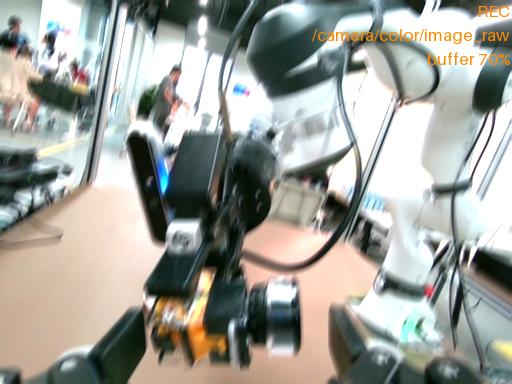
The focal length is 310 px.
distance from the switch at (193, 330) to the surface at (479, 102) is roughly 57 centimetres
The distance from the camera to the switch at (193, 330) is 16 centimetres.
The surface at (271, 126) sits 36 centimetres from the camera.
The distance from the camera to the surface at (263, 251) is 112 centimetres.
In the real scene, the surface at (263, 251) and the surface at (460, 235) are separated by 63 centimetres, point to point.
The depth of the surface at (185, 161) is 22 centimetres.
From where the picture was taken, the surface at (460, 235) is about 66 centimetres away.
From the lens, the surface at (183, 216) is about 20 centimetres away.
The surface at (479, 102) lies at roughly 50 centimetres from the camera.
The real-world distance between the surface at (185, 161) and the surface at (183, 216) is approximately 4 centimetres.
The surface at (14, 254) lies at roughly 69 centimetres from the camera.
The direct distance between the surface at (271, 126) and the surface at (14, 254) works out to 68 centimetres.
